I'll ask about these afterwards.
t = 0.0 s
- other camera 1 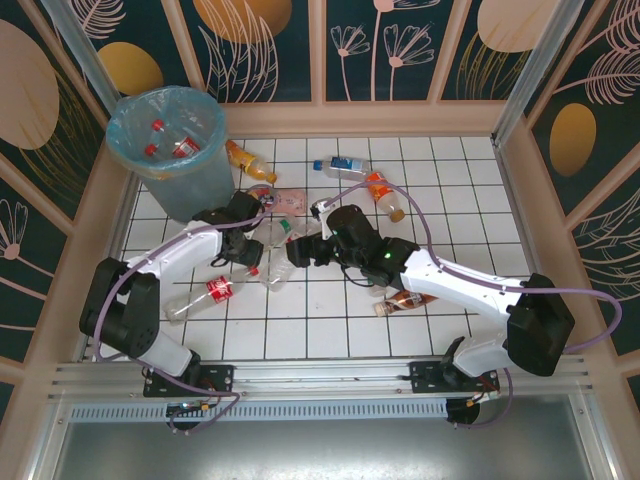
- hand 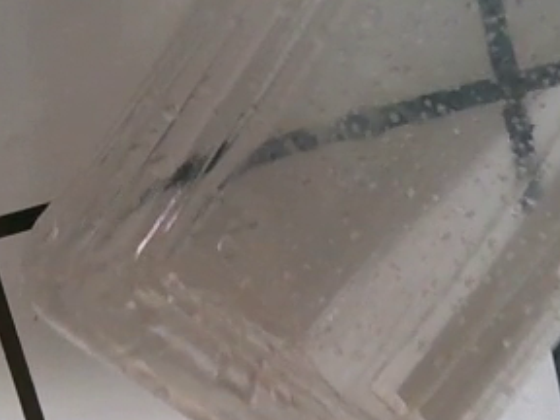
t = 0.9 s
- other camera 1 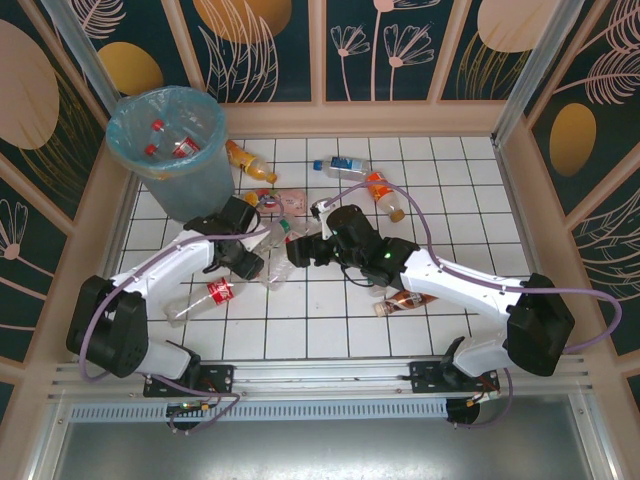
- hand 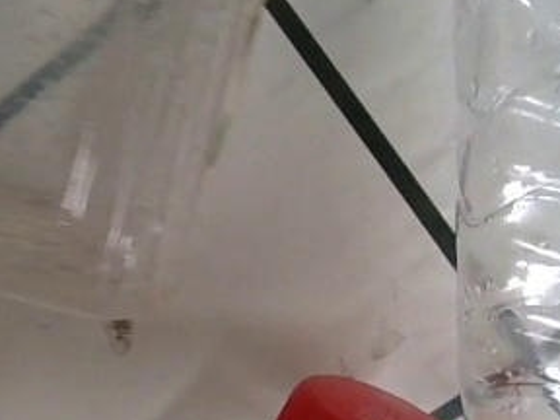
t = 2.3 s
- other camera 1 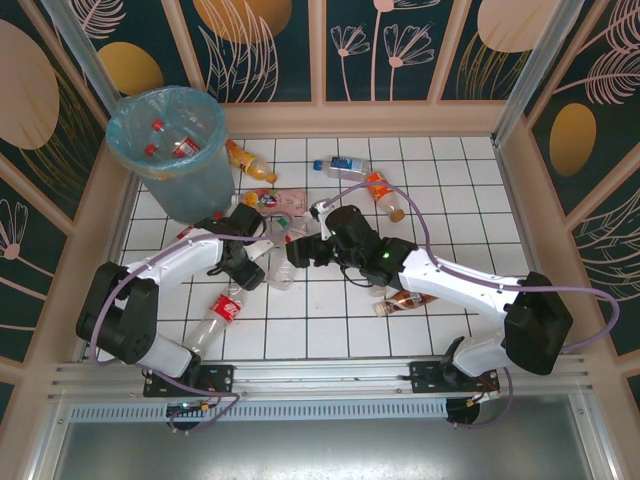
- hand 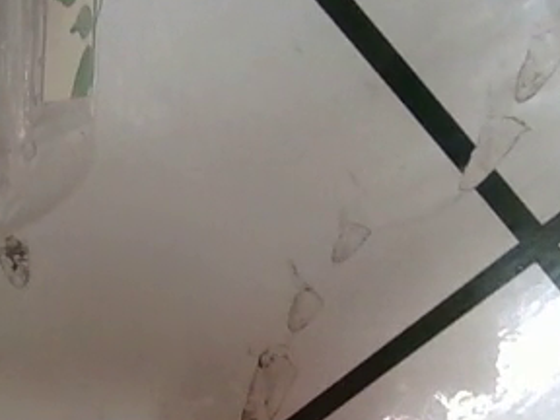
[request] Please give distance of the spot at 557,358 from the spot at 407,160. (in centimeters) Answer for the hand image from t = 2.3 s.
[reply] 3.9 centimetres
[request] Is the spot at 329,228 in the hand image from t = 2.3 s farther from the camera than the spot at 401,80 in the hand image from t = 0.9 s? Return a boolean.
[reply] False
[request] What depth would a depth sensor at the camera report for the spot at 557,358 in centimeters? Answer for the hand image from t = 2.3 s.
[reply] 12.1 centimetres
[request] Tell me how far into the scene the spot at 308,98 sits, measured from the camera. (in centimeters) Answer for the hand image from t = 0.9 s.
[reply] 14.8 centimetres
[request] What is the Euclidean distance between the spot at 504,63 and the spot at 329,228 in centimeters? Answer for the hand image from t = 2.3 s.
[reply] 3.3 centimetres
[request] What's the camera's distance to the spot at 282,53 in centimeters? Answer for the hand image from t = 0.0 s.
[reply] 13.9 centimetres
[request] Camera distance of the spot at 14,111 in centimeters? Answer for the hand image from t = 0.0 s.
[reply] 14.1 centimetres
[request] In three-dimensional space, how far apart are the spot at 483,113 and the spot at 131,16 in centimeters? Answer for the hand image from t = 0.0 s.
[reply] 6.4 centimetres
